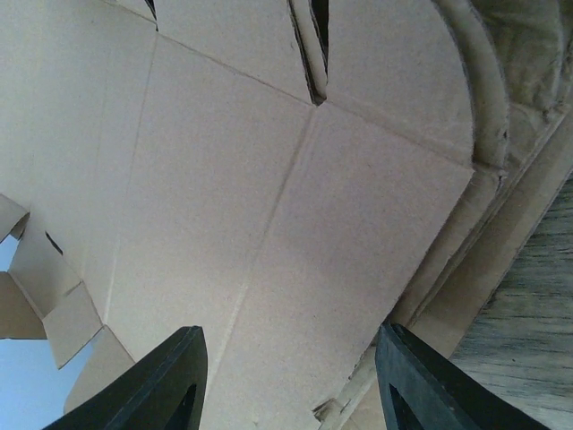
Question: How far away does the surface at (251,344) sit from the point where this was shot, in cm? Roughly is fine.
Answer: Roughly 14 centimetres from the viewpoint.

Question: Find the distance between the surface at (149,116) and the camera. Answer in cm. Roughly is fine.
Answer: Roughly 17 centimetres from the viewpoint.

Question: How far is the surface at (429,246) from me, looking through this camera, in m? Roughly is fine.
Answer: 0.09 metres from the camera.

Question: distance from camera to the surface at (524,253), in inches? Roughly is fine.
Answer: Maybe 4 inches.

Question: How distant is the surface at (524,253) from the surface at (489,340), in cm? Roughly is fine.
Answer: It's about 3 centimetres.

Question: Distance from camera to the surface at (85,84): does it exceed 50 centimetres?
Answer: No

